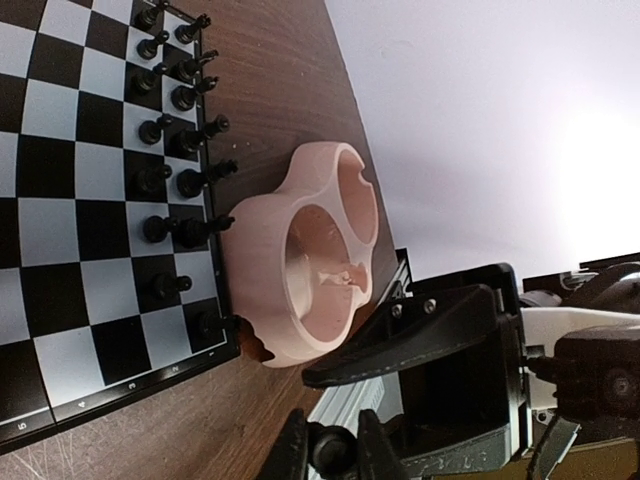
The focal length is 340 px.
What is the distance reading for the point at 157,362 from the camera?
16.5cm

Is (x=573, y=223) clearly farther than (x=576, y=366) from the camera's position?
Yes

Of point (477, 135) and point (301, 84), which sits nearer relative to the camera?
point (301, 84)

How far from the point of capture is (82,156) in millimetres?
139

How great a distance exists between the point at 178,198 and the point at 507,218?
672mm

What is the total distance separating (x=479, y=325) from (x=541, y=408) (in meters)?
0.061

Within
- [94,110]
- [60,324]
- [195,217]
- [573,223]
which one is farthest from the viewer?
[573,223]

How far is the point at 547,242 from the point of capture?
0.638 meters

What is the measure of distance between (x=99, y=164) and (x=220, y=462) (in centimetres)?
21.3

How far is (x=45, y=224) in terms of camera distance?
118mm

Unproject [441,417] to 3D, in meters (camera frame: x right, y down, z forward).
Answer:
(0.057, 0.086, 0.152)

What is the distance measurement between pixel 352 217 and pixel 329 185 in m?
0.125

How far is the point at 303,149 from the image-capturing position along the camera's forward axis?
1.262 feet

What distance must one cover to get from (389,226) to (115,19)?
68.5 centimetres

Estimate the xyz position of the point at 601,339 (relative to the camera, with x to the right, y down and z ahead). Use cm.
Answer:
(9.0, 3.0, 8.3)

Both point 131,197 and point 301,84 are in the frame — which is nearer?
point 131,197

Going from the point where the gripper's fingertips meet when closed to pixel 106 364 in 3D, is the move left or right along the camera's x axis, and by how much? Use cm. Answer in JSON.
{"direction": "left", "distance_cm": 11.3}

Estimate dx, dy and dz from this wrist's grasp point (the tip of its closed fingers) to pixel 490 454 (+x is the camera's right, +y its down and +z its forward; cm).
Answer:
(6.7, 3.4, 2.0)

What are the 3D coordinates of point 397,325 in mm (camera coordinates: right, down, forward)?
(32, 37, 157)

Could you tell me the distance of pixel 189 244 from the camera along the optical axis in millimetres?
202

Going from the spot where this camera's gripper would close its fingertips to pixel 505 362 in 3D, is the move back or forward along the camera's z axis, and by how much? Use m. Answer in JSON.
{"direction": "forward", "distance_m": 0.030}

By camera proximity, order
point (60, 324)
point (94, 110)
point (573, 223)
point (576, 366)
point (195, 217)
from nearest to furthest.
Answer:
point (576, 366) → point (60, 324) → point (94, 110) → point (195, 217) → point (573, 223)

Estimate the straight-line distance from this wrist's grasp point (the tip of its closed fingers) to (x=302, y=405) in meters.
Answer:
0.245

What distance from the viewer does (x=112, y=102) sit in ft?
0.513

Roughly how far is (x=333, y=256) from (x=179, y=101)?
8.38 inches

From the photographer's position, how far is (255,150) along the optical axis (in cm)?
31.4

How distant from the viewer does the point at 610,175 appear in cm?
54.2
